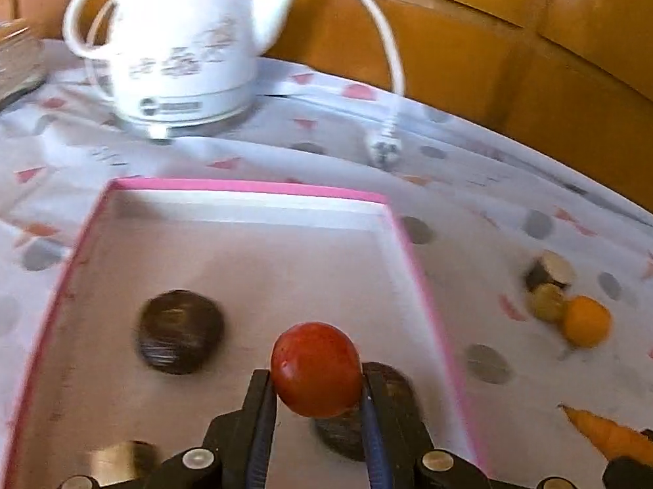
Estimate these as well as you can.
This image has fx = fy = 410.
**Question:** Which way could the red tomato at x=316, y=370 slide in the image and risk hitting the orange at x=586, y=320, left or right?
**Answer:** right

**Question:** With two side-by-side cameras at this spot, which would have the bigger pixel offset between views: the orange at x=586, y=320 or the red tomato at x=316, y=370?
**Answer:** the red tomato

**Question:** Suppose the image is cut in two down the middle and only the right piece is saved. Is the dark round fruit at x=181, y=326 in the saved piece?
**Answer:** no

**Question:** Using only one horizontal arrow key, which one, right or left, walks a crosshair from the orange at x=586, y=320 onto the red tomato at x=316, y=370?
**Answer:** left

**Question:** Suppose a radar at the camera lens pinged once. Would the echo off the orange at x=586, y=320 arrive before the echo off the red tomato at x=316, y=370?
**Answer:** no

**Question:** Which side edge, right or left, could the dark round fruit at x=181, y=326 reach with the shorter sideways trip?
**Answer:** left

